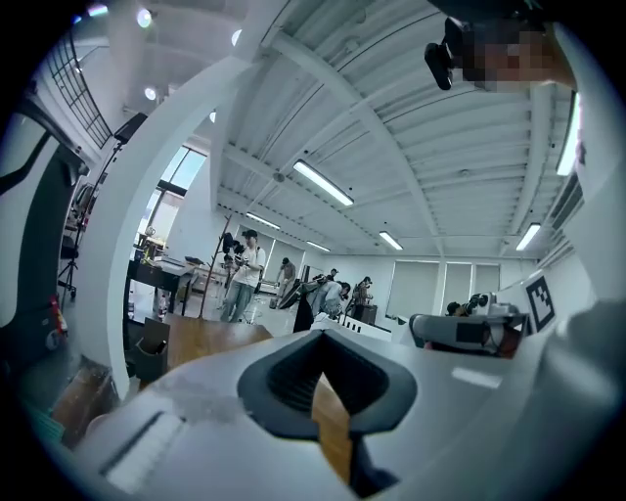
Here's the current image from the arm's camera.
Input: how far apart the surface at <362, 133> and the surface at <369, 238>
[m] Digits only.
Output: 3.06
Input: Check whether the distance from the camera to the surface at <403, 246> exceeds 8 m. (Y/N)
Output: N
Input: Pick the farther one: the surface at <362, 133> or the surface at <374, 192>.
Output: surface at <374, 192>
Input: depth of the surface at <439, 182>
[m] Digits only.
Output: 1.68
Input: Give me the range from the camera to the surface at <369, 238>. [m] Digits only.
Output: 4.15
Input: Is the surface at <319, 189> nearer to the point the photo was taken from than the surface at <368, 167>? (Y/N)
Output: N
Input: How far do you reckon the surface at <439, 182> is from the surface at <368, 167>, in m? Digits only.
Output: 1.10
